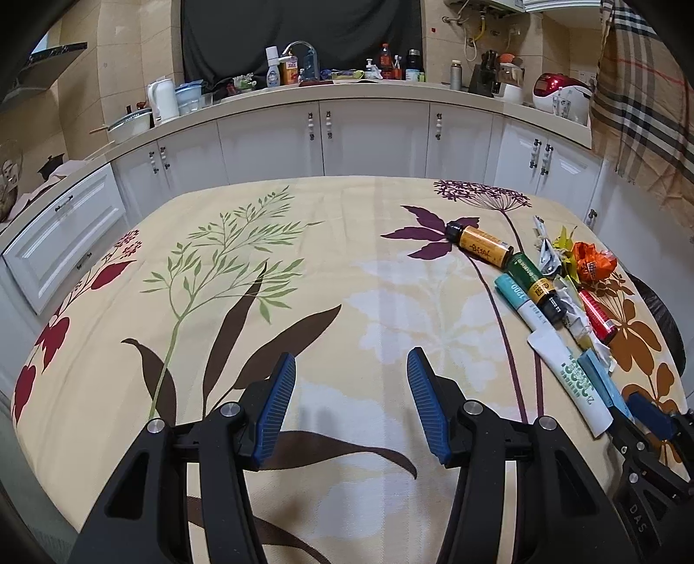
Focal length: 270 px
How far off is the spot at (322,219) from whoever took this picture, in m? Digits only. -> 0.299
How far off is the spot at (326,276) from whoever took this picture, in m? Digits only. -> 0.223
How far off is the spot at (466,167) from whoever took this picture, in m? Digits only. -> 1.018
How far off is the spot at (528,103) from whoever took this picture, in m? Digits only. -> 0.839
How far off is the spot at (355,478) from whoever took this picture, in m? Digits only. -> 0.109
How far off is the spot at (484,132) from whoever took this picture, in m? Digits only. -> 0.893
